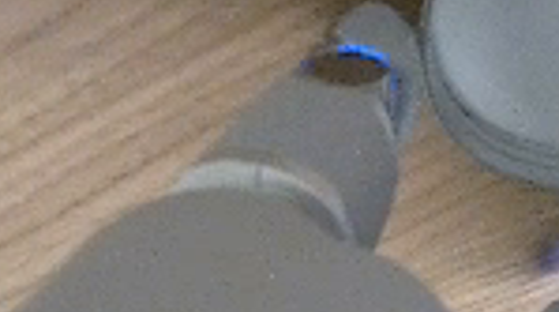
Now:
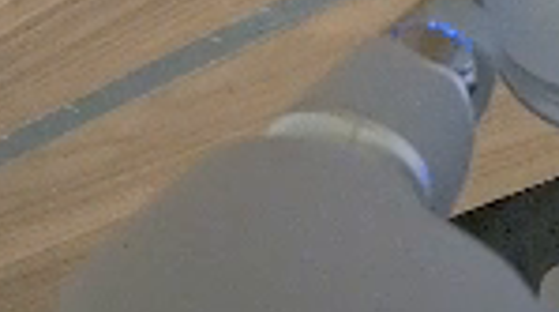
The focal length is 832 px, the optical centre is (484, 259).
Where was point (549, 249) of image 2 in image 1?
out of view
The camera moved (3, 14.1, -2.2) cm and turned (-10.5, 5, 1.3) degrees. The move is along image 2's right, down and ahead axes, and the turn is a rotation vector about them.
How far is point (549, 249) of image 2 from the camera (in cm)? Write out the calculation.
In image 1: out of view, so can't triangulate
Depth ≈ 70.0 cm
